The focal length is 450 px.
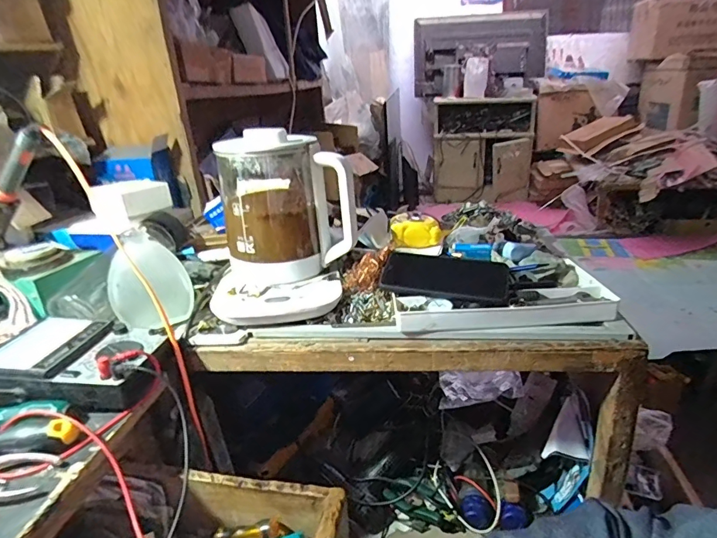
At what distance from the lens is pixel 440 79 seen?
2.718m

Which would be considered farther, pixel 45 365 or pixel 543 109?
pixel 543 109

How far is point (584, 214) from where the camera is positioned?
2.206 metres

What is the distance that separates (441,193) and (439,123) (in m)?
0.420

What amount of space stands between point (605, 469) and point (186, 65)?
3.967 feet

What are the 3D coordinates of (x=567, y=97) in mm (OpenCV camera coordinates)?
(1219, -995, 2522)

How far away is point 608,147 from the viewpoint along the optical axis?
2402mm

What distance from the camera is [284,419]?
0.891 m

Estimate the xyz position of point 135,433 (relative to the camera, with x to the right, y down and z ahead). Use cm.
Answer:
(-25.6, 19.0, 53.5)

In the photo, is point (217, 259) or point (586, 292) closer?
point (586, 292)

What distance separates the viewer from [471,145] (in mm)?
2613

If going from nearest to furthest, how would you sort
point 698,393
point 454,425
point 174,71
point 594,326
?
point 594,326 < point 454,425 < point 174,71 < point 698,393

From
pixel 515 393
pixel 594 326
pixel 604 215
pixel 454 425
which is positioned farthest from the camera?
pixel 604 215

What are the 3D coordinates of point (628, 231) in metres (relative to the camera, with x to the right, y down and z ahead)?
(1.339, -0.184, 2.128)

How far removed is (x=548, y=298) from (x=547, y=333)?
0.054m

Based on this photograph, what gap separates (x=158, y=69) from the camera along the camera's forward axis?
0.989 meters

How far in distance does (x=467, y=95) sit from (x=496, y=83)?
17.9cm

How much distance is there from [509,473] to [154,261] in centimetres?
62.2

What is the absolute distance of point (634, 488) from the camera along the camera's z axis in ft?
3.219

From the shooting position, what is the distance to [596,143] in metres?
2.463

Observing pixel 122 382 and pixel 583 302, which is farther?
pixel 583 302

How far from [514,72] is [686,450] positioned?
2099 mm

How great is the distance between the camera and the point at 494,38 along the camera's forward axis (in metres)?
2.519
